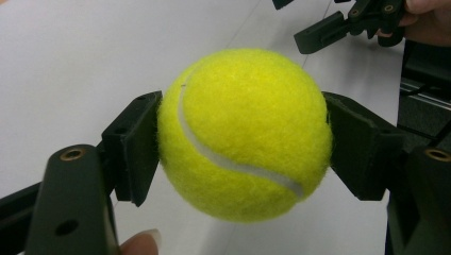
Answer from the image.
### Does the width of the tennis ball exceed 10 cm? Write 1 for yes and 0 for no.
0

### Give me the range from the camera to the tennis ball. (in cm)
7.9

